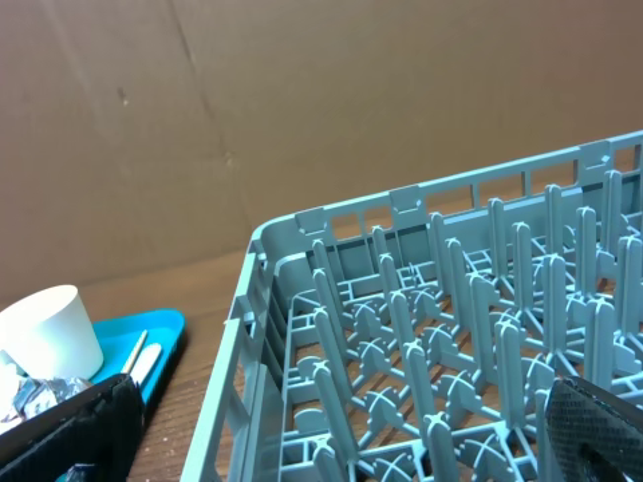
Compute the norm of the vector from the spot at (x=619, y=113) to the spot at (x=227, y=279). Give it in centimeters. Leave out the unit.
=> 56.9
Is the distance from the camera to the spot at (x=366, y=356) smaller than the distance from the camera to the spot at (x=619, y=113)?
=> yes
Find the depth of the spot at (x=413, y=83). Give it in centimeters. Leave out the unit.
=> 54.7
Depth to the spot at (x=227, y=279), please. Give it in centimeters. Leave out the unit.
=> 57.9
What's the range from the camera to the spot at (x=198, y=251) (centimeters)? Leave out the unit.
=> 66.0
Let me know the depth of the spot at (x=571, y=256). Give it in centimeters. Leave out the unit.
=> 38.9
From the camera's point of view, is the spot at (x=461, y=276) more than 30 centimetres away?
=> yes
